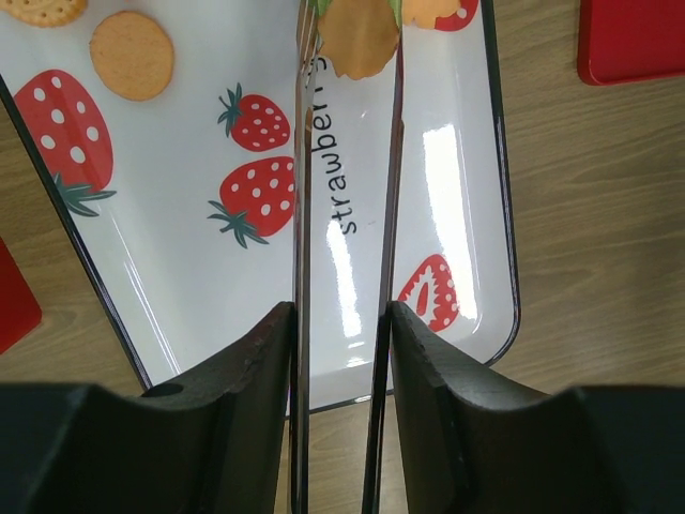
| the orange cookie located at (132,48) side relative to gripper (left/right) | left |
| fingertips → the red box located at (19,310) | 23.2 centimeters |
| finger-to-white strawberry tray located at (136,174) gap | 17.4 centimeters |
